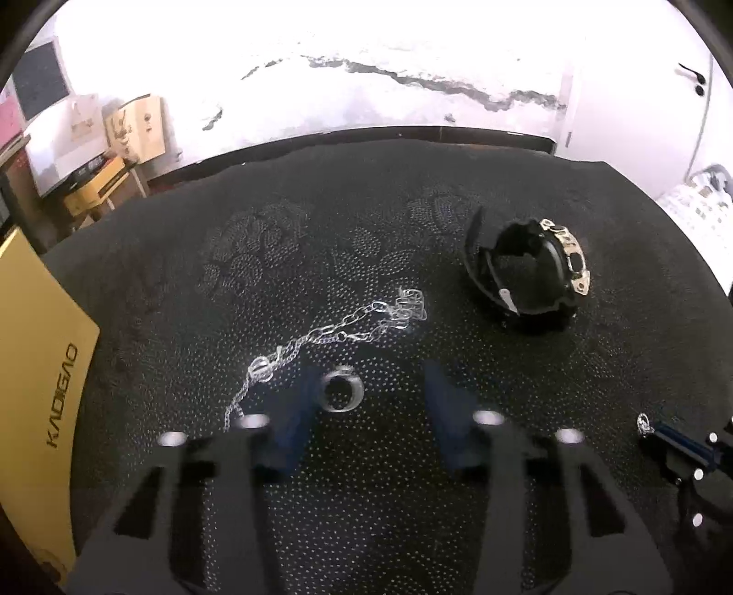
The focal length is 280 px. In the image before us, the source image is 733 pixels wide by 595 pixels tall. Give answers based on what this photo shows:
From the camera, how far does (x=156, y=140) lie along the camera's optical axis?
93.0cm

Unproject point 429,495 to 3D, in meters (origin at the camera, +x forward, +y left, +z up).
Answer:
(0.091, -0.025, -0.081)

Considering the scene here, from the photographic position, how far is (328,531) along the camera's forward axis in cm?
8.3

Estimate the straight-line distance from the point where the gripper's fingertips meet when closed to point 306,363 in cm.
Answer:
2.9

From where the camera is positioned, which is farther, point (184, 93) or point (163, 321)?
point (184, 93)

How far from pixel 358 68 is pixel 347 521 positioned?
148.2 centimetres

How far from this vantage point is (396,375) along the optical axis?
0.126 metres

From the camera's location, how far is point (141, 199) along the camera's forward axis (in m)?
0.269

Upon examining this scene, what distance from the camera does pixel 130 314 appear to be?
15.2 cm

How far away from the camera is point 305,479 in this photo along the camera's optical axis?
97 millimetres

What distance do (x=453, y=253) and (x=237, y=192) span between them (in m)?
0.206

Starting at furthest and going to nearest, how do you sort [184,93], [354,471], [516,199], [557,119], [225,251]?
[557,119], [184,93], [516,199], [225,251], [354,471]

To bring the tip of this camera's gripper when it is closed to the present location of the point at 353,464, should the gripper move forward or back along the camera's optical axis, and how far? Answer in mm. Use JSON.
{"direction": "back", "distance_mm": 29}

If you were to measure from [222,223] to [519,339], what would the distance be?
23.0 cm

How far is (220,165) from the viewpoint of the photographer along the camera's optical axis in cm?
125.0

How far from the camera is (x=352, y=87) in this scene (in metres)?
1.076

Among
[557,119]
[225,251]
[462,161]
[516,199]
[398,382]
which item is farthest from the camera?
[557,119]

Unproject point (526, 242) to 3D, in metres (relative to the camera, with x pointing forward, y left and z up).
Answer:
(0.143, -0.093, 0.032)

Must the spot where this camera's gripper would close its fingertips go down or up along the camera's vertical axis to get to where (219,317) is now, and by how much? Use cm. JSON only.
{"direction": "up", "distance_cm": 2.2}

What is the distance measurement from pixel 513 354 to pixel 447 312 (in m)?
0.043

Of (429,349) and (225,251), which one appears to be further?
(225,251)

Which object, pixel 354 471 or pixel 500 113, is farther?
pixel 500 113

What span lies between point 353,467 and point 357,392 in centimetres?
3.5

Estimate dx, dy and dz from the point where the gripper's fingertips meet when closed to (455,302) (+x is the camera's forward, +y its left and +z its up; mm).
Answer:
(20, -49, 31)

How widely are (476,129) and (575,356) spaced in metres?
1.596

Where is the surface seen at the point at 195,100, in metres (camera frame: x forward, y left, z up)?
(0.933, 0.843, 0.963)

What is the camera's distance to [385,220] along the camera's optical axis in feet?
0.643
